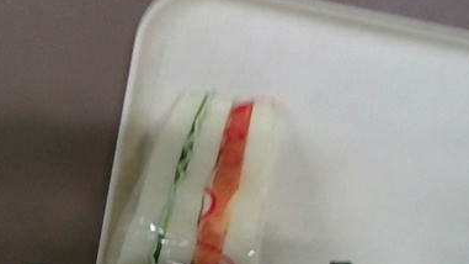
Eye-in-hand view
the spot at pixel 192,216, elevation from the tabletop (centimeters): 4.3
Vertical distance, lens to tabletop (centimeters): 24.6
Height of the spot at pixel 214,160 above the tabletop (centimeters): 2.4
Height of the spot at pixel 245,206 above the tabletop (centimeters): 3.1
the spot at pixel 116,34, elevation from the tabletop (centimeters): 0.0
